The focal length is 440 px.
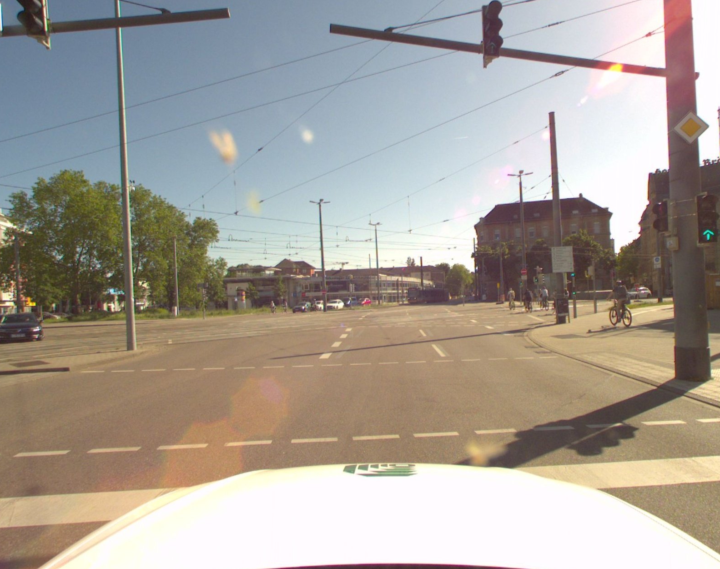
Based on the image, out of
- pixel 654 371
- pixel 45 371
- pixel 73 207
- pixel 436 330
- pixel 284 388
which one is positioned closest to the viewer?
pixel 284 388

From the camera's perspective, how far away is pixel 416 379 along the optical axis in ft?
27.3

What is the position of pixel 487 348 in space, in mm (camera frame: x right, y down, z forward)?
(3930, 1935, 13350)

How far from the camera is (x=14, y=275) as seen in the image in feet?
171

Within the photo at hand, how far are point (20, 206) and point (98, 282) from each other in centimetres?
1311

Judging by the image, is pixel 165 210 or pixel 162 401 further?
pixel 165 210

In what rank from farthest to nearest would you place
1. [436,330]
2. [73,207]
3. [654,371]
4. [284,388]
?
[73,207] → [436,330] → [654,371] → [284,388]

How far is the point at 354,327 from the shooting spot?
75.2 feet

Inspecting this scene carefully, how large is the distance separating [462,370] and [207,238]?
75.0 metres

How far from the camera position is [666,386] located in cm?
709

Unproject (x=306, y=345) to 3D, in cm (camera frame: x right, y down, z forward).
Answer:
(-180, 211, 1522)

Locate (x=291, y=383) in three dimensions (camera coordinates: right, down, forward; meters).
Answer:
(-1.28, 1.85, 8.35)

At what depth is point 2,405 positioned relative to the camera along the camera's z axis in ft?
23.2

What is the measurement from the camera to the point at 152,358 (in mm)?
12731

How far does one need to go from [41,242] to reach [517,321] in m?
58.6

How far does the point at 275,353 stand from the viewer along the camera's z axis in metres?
13.4

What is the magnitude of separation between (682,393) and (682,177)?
3.67 m

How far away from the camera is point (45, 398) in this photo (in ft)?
24.5

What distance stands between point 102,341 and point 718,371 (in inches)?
864

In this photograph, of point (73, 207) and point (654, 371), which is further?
point (73, 207)

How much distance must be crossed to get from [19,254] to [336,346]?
5814 centimetres

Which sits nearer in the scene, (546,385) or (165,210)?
(546,385)

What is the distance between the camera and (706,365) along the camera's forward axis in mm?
8400
